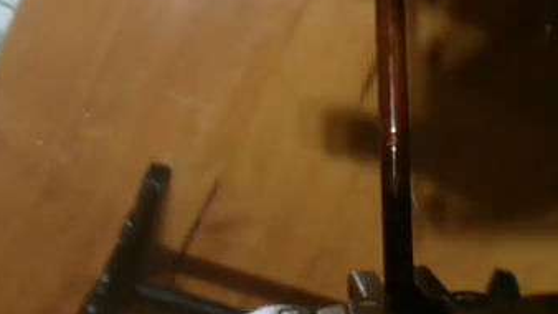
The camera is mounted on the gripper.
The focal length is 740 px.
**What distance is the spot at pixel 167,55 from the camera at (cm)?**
47.5

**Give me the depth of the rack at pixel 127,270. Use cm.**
43.0

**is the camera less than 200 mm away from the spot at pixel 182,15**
no

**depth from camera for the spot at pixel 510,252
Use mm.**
507

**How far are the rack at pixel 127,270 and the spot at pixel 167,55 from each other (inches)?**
5.4

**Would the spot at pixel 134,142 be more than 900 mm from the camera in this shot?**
no

